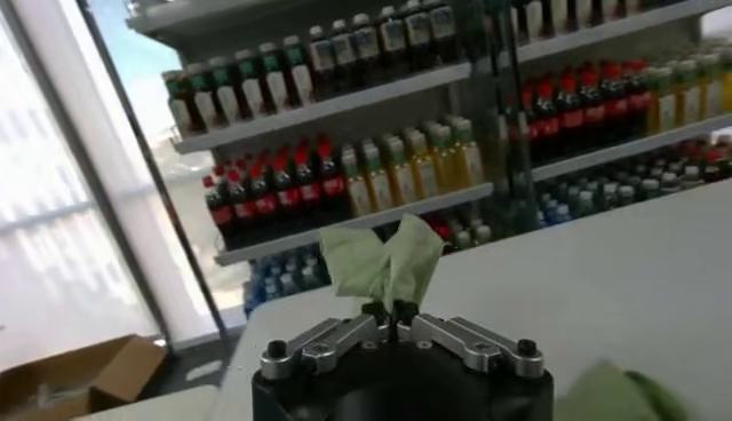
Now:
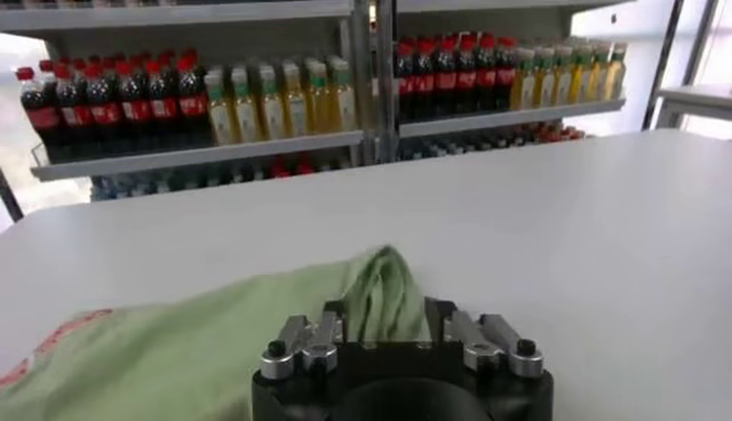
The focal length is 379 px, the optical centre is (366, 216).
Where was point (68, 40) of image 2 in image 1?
[228, 147]
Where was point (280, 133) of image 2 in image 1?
[413, 196]
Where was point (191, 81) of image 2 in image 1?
[332, 164]
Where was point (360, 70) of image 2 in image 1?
[484, 126]
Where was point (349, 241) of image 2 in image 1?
[569, 322]
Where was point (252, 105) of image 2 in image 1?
[384, 175]
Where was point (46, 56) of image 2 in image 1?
[213, 163]
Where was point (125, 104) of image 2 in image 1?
[280, 193]
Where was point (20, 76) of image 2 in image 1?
[205, 184]
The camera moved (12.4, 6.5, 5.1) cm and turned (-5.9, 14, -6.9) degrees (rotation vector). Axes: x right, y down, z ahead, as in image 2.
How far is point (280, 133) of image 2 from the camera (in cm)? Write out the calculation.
In image 1: (413, 196)
Lens distortion: small
Corrected for the turn = (413, 196) rotated by (5.9, -14, 6.9) degrees = (325, 157)
Disparity in x = 325 − 280 = 45 px
Pixels from centre = 325 − 366 = -41 px
Depth = (focal length × move right − pixels from centre × move ahead) / disparity = (379 × 12.4 − (-41) × 5.1) / 45 = (4699.6 − (-209.1)) / 45 = 4908.7 / 45 = 109.1 cm
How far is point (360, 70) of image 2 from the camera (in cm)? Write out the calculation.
In image 1: (484, 126)
Lens distortion: small
Corrected for the turn = (484, 126) rotated by (5.9, -14, 6.9) degrees = (402, 98)
Disparity in x = 402 − 360 = 42 px
Pixels from centre = 402 − 366 = 36 px
Depth = (focal length × move right − pixels from centre × move ahead) / disparity = (379 × 12.4 − 36 × 5.1) / 42 = (4699.6 − 183.6) / 42 = 4516 / 42 = 107.5 cm
